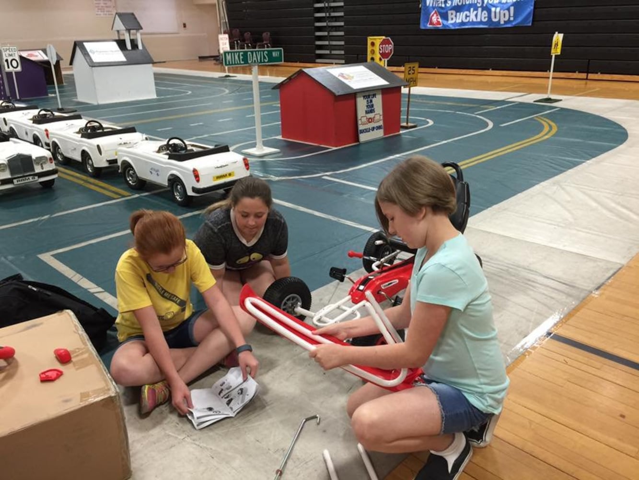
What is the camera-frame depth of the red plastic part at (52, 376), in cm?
207.8
